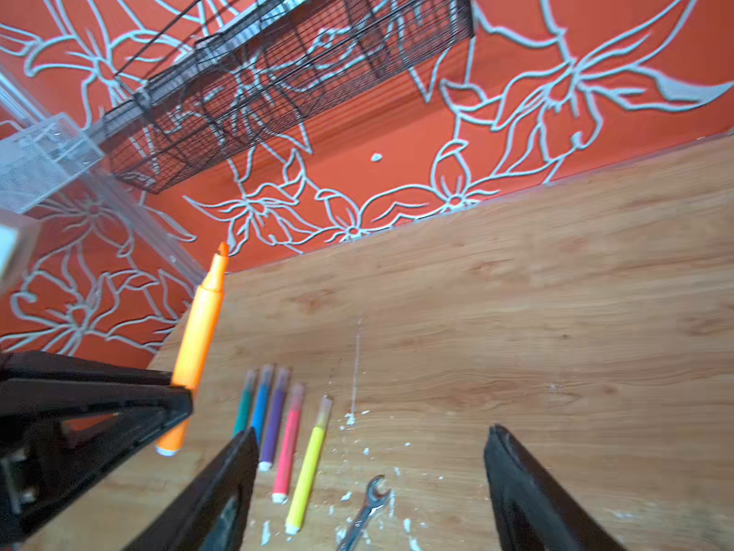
| depth separation the orange pen at (197, 343) to the spot at pixel (433, 192) | 42 cm. |
| depth separation the spot at pixel (618, 26) to the spot at pixel (37, 301) | 22 cm. |
| depth separation the spot at pixel (708, 328) to the spot at pixel (533, 97) | 18 cm. |
| d(the spot at pixel (87, 102), the orange pen at (197, 343)) | 71 cm. |
| the spot at pixel (87, 102) distance to camera | 60 cm. |
